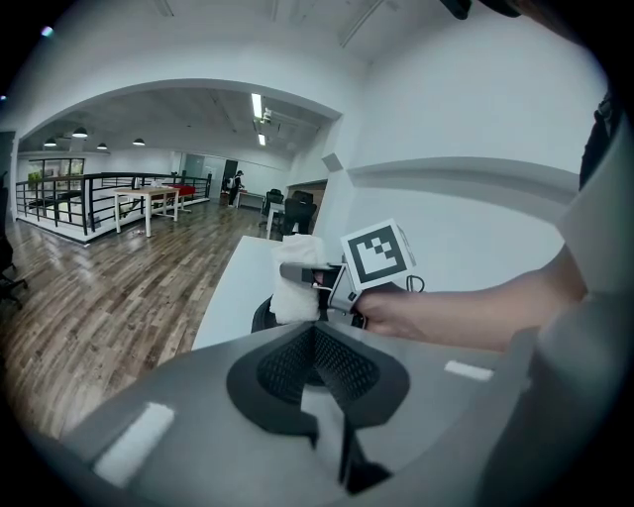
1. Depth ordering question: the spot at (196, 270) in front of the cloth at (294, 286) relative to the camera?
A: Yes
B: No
B
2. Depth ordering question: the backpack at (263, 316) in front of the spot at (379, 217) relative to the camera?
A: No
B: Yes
B
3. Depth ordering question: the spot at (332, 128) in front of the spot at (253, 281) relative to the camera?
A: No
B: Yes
A
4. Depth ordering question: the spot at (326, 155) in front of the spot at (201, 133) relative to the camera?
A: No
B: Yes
B
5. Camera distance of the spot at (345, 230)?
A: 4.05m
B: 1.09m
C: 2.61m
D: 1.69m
D
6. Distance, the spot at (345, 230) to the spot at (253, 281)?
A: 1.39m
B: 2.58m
A
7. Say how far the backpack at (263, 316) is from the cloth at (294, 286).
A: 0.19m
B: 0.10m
B
